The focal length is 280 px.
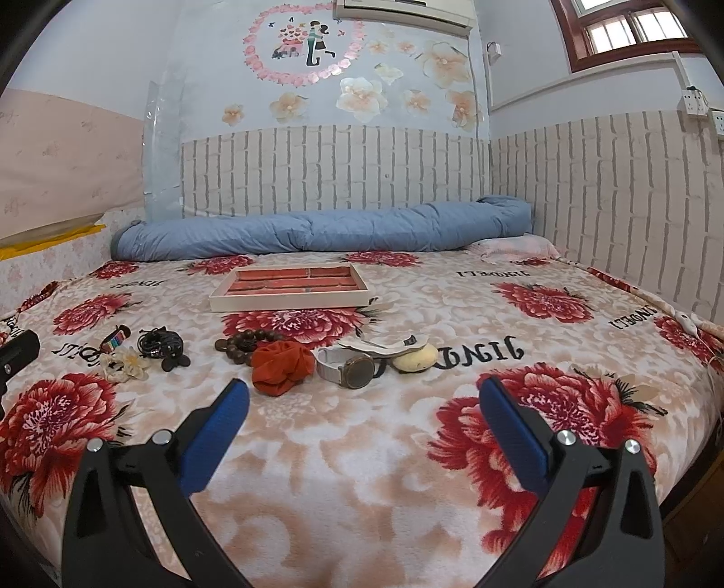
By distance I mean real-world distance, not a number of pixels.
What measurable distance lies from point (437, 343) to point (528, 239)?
0.934m

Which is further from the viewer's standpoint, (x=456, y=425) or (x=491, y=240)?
(x=491, y=240)

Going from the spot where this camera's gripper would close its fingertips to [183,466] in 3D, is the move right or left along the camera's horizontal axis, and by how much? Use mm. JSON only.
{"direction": "left", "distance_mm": 52}

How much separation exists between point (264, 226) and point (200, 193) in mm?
661

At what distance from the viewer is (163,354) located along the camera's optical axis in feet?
1.109

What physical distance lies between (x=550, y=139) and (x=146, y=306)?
1.605m

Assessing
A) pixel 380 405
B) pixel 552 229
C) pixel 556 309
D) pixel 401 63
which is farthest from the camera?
pixel 401 63

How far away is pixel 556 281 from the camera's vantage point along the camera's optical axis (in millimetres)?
761

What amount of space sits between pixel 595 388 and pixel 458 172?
4.912 ft

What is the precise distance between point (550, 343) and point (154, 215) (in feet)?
6.153

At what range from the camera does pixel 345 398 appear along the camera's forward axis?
0.963 feet

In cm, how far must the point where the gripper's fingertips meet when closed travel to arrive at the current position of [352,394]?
18.9

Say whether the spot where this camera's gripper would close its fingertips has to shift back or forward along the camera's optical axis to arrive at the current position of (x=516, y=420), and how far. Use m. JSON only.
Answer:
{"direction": "back", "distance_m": 0.052}

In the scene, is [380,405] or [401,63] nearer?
[380,405]

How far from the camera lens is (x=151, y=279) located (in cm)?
72.6

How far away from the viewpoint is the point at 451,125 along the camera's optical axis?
1.354m

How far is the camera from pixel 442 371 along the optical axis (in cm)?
34.6

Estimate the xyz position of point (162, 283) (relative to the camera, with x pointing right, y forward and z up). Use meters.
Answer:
(-0.609, 0.688, 0.040)

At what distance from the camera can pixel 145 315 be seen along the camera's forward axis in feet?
1.536

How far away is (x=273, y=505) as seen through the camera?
0.155 m

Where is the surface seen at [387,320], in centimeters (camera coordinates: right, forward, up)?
(4.4, 50.4, -4.4)

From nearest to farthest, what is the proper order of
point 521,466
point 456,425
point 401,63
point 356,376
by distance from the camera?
point 521,466
point 456,425
point 356,376
point 401,63

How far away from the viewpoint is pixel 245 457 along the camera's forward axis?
195 mm

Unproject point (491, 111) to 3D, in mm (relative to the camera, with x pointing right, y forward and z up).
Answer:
(791, 1306, 1144)

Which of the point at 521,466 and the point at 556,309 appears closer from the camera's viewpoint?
the point at 521,466

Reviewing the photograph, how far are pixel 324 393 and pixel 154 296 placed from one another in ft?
1.894

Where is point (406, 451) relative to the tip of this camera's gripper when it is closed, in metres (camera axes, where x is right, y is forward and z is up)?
(0.036, 0.086, -0.099)
